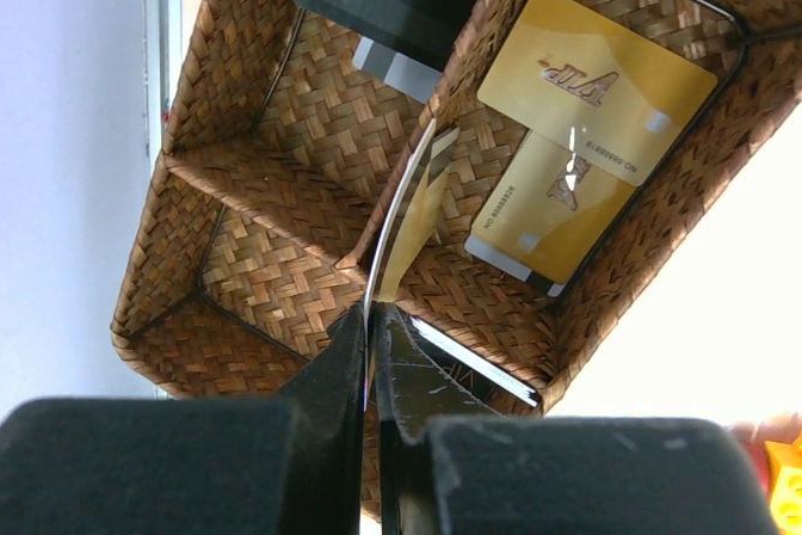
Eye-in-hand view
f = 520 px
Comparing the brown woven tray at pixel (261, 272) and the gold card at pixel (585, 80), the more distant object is the brown woven tray.
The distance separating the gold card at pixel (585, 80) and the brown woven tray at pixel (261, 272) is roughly 204 mm.
